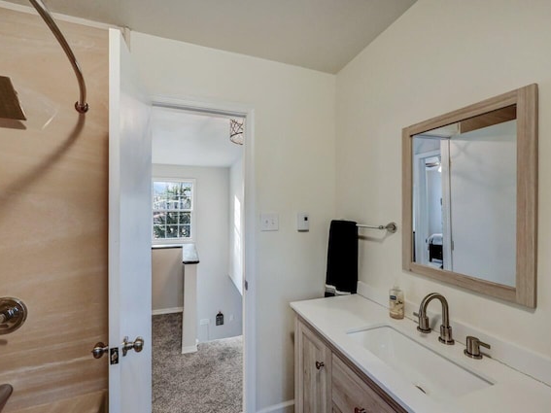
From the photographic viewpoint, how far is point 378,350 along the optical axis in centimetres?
123

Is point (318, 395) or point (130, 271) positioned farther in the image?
point (318, 395)

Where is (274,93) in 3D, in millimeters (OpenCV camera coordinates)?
(-9, -750, 1696)

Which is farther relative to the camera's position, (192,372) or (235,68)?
(192,372)

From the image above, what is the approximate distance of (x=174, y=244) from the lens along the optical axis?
17.1 feet

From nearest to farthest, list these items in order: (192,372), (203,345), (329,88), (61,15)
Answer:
(61,15)
(329,88)
(192,372)
(203,345)

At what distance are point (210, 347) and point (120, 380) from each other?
2.18 metres

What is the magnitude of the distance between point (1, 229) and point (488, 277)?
2.05 metres

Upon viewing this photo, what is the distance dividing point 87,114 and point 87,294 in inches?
36.0

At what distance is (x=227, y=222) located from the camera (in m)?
5.63

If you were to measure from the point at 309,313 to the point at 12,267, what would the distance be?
4.71ft

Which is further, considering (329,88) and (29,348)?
(329,88)

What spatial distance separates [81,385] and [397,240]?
1776 millimetres

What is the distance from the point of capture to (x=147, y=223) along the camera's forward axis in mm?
1246

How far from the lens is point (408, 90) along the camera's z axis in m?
1.31

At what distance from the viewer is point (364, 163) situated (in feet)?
5.23

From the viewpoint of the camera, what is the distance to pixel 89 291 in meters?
1.27

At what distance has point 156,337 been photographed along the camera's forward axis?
3165 mm

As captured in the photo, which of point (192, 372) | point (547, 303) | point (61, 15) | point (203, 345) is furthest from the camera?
point (203, 345)

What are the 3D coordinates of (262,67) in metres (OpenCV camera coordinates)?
(-0.09, -0.91, 1.68)

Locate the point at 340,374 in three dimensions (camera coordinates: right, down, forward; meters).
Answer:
(0.27, 0.69, 1.06)

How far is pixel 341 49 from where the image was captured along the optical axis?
1.59 m

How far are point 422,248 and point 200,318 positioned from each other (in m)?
4.92
